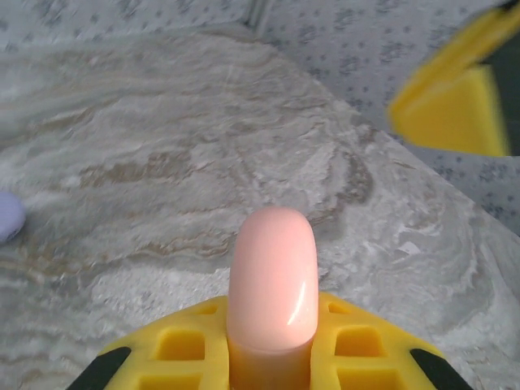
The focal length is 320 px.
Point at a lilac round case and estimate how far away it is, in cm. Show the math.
Location: (11, 207)
Edges: (12, 194), (12, 237)
Span in the image = 237 - 194 = 43 px
Actual span: about 3.5 cm
Depth = focal length * actual span / span in the image = 320 * 3.5 / 43 = 26.0 cm
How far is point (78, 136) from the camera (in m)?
0.336
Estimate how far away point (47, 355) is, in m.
0.214
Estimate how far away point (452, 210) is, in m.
0.520
